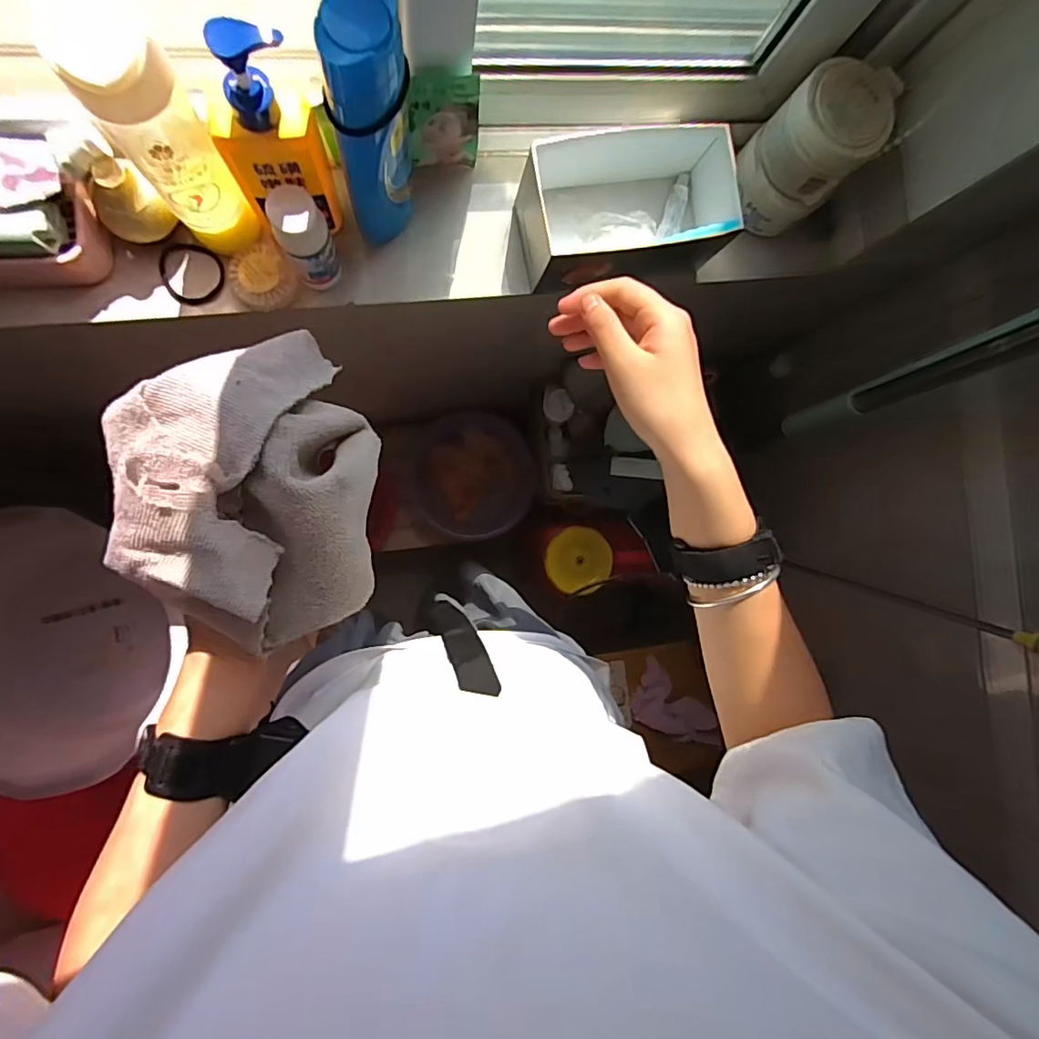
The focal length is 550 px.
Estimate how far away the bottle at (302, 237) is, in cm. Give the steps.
Opposite edges: (279, 186), (330, 288)
Real size ≈ 9.5 cm
Apparent size = sqrt((330 - 279)^2 + (288 - 186)^2) = 114 px
Distance from the camera = focal length * real size / apparent size = 550 * 9.5 / 114 = 45.8 cm
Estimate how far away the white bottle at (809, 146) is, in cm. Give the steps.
Opposite edges: (891, 69), (744, 226)
Real size ≈ 20.3 cm
Apparent size = sqrt((891 - 744)^2 + (226 - 69)^2) = 215 px
Distance from the camera = focal length * real size / apparent size = 550 * 20.3 / 215 = 51.9 cm
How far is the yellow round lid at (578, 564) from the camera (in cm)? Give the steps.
Opposite edges: (543, 560), (614, 560)
Real size ≈ 12.8 cm
Apparent size = 614 - 543 = 71 px
Distance from the camera = focal length * real size / apparent size = 550 * 12.8 / 71 = 99.2 cm
